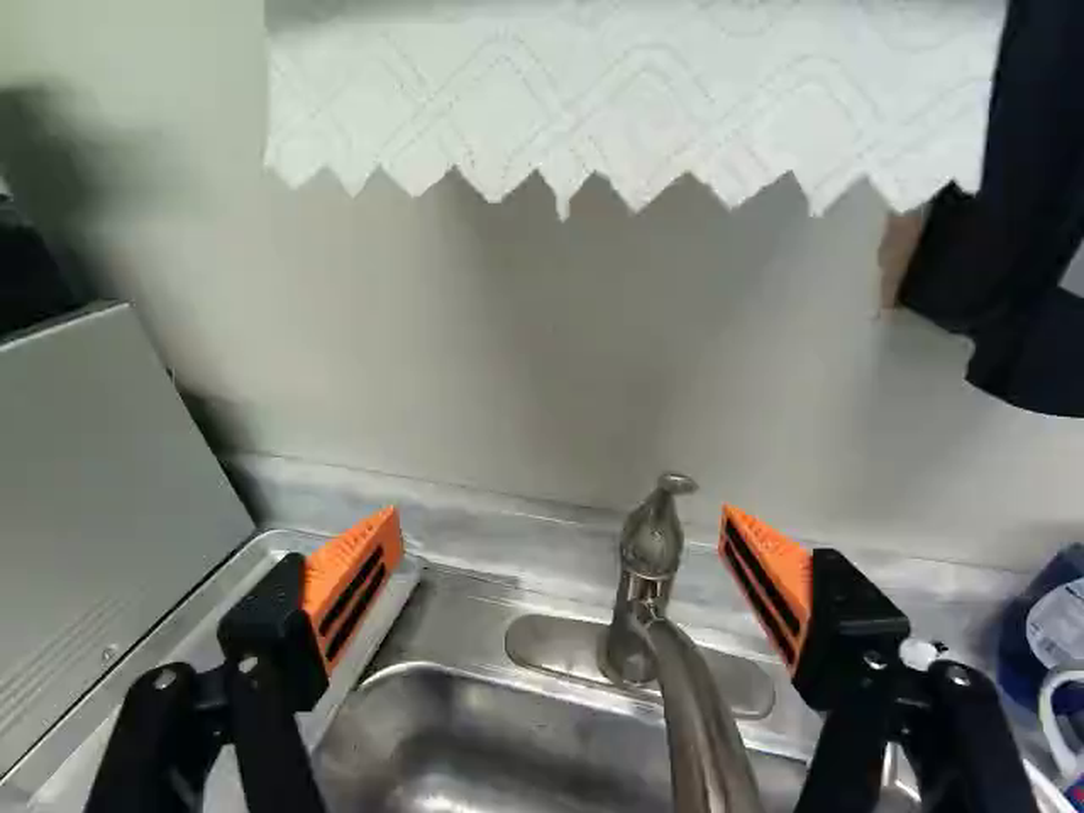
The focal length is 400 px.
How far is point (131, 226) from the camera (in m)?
0.39
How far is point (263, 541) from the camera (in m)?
0.51
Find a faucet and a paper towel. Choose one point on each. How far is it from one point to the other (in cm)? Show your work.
Faucet: at (649, 595), depth ≈ 31.5 cm
Paper towel: at (617, 94), depth ≈ 10.5 cm
Offset across the image ≈ 22.9 cm
Depth offset = 31.5 - 10.5 = 21.0 cm
Distance = √(offset across the image² + depth offset²) = √(22.9² + 21.0²) = 31.1 cm
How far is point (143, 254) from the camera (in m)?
0.40
